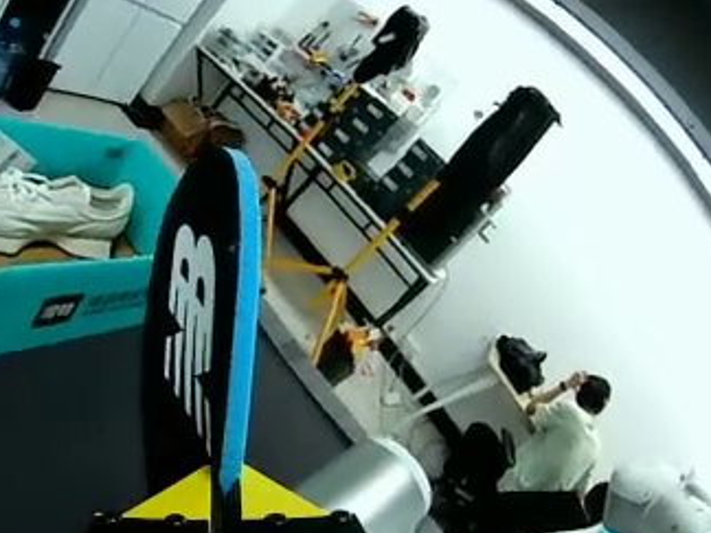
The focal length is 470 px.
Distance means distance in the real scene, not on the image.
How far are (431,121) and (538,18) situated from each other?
1.140 m

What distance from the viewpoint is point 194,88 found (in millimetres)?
3286

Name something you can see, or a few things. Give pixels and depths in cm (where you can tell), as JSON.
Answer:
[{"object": "insole", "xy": [202, 292]}, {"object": "teal shoebox", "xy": [27, 301], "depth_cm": 38.4}]

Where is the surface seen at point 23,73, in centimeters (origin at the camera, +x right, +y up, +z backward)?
(-173.3, 112.6, -190.3)

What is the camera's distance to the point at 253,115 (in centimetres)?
342.3

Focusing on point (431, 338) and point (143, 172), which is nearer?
point (143, 172)

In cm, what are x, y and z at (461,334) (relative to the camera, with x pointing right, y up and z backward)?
(71.4, -43.0, -298.8)

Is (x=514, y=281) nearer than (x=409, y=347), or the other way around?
(x=514, y=281)

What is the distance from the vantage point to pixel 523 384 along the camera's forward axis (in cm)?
246.9

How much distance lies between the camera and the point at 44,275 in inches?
14.82

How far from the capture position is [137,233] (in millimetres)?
727

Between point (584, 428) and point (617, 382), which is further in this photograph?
point (617, 382)

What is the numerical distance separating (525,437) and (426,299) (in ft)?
3.694

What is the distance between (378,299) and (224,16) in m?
2.289

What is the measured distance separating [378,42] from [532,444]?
7.299ft

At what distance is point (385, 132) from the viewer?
272.7 cm

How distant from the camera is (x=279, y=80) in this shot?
300.3 cm

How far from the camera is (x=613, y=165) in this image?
8.609ft
